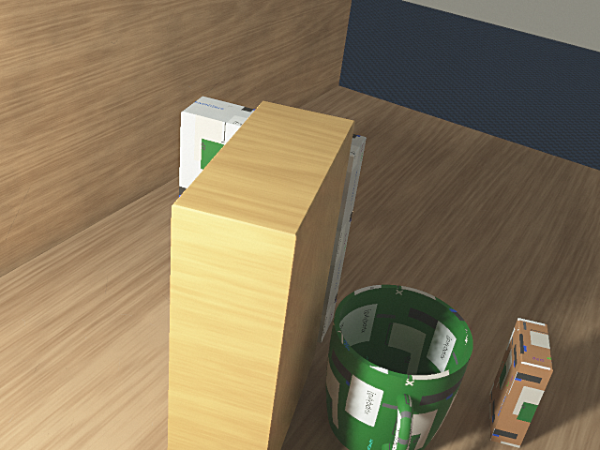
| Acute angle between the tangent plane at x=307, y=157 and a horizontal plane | 0 deg |
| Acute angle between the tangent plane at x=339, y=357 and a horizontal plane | 89 deg |
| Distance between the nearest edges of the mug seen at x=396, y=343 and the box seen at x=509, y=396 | 3.7 centimeters |
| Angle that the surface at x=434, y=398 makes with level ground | 89 deg |
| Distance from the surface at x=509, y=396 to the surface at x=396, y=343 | 9.6 centimeters |
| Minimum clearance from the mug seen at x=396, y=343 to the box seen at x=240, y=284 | 1.5 centimeters |
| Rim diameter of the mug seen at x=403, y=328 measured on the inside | 9.2 centimeters |
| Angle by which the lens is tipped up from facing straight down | 57 deg |
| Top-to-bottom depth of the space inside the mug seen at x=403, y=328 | 8.9 centimeters |
